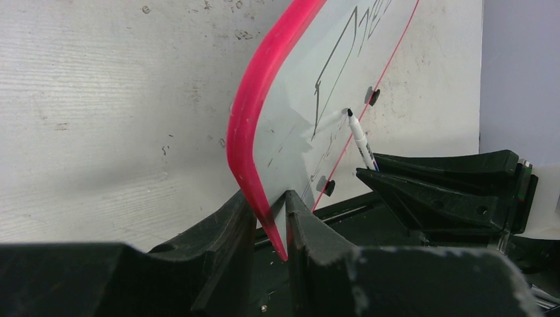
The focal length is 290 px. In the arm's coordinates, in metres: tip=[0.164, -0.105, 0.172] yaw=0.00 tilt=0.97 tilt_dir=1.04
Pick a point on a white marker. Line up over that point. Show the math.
White marker: pixel (358, 133)
Spot straight below the gripper: (175, 165)
Offset right in the image ≈ 0.122 m
Offset up in the image ≈ 0.032 m
Image right, in the arm's axes = (cos(yaw), sin(yaw)) = (cos(0.00), sin(0.00)) = (1.000, 0.000)
Image up, in the arm's axes = (-sin(yaw), cos(yaw)) = (0.000, 1.000)
Move = offset right × image right + offset up × image up = 0.122 × (1.000, 0.000) + 0.032 × (0.000, 1.000) = (0.122, 0.032) m
New position = tip + move = (0.164, -0.105) + (0.122, 0.032) = (0.286, -0.073) m
Length of the move = √(0.122² + 0.032²) = 0.126 m
Lined up already (within 0.02 m)? 0.126 ≥ 0.02, so no
